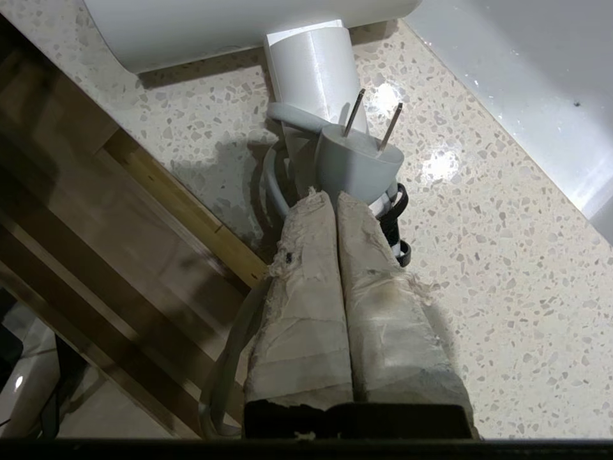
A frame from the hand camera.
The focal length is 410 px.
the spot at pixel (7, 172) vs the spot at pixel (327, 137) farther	the spot at pixel (7, 172)
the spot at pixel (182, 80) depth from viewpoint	0.194 m
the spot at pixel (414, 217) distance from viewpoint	0.206 m
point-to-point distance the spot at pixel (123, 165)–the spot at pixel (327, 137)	0.668 m
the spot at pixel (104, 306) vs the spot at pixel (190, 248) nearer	the spot at pixel (104, 306)
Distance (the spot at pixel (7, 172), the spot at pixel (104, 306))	0.302 m
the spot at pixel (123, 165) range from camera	0.717 m
